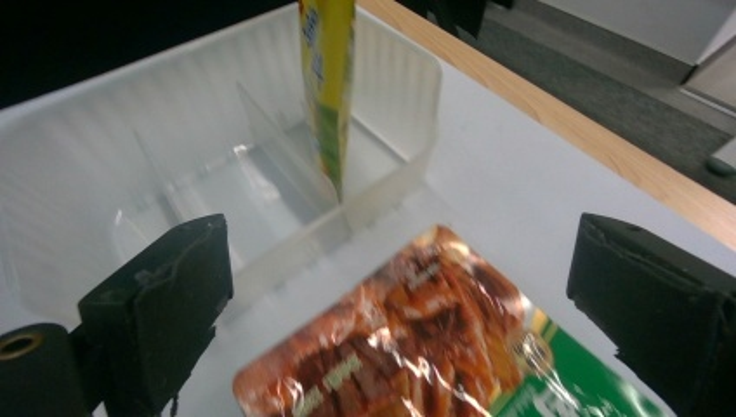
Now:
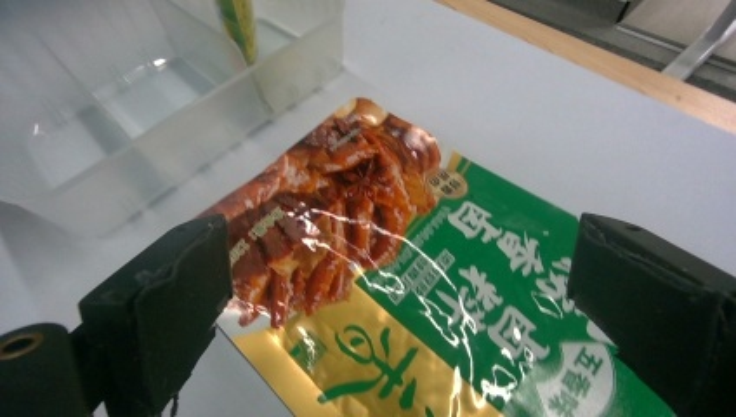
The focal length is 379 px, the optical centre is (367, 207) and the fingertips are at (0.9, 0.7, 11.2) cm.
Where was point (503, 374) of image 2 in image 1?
out of view
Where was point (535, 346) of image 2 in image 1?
out of view
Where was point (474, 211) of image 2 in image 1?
[562, 397]
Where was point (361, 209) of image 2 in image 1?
[441, 373]
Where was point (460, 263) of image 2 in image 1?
out of view
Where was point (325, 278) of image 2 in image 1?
out of view
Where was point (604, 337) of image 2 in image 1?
out of view
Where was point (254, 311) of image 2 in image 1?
out of view
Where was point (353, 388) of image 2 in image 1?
out of view
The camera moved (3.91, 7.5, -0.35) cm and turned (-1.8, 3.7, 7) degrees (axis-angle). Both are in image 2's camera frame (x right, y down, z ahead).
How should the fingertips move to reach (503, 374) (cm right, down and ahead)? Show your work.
In image 1: out of view, so can't triangulate
Depth by eye ≈ 15.8 cm
Right of the camera = (x - centre x) · depth / focal length = (503 - 367) · 15.8 / 379 = 5.7 cm
Down from the camera = (y - centre y) · depth / focal length = (374 - 207) · 15.8 / 379 = 7.0 cm
From the fingertips = (right, down, depth) - fingertips = (5.7, 7.0, 15.8) - (0.9, 0.7, 11.2) = (4.8, 6.3, 4.6) cm
Would closing now pinch that exact spot? no
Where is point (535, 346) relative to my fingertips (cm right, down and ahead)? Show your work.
In image 1: out of view, so can't triangulate
Depth by eye ≈ 16.3 cm
Right of the camera = (x - centre x) · depth / focal length = (535 - 367) · 16.3 / 379 = 7.2 cm
Down from the camera = (y - centre y) · depth / focal length = (346 - 207) · 16.3 / 379 = 6.0 cm
From the fingertips = (right, down, depth) - fingertips = (7.2, 6.0, 16.3) - (0.9, 0.7, 11.2) = (6.3, 5.3, 5.1) cm
Would closing now pinch that exact spot? no
